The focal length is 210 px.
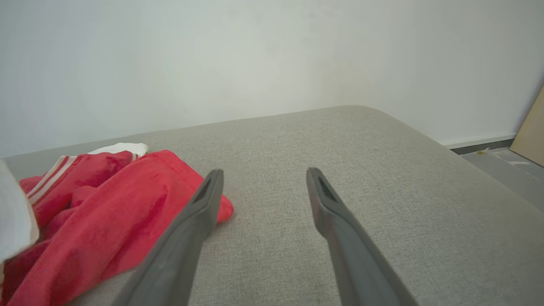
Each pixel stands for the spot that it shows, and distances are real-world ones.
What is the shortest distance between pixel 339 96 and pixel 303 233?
21.57 inches

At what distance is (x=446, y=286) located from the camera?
155 millimetres

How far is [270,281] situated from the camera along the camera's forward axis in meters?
0.173

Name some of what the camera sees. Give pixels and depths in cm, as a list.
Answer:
- garment [98,204]: 17.9 cm

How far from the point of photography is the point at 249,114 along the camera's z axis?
0.632 m

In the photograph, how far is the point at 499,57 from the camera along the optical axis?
2.034 ft

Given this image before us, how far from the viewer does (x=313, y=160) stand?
0.973ft

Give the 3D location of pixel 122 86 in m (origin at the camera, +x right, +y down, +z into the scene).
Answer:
(-0.411, -0.229, 0.549)

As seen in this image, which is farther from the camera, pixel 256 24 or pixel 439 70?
pixel 439 70

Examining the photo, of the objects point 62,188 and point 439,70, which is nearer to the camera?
point 62,188

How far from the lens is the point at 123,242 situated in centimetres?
17.7

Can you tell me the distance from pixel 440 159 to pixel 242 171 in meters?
0.281

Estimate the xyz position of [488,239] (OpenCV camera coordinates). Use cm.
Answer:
(20.0, 6.4, 18.1)

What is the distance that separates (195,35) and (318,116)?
0.377 metres

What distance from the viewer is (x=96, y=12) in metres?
0.461

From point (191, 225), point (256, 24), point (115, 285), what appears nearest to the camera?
point (191, 225)

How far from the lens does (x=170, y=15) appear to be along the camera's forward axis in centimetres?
48.7

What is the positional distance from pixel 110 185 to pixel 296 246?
0.187 m
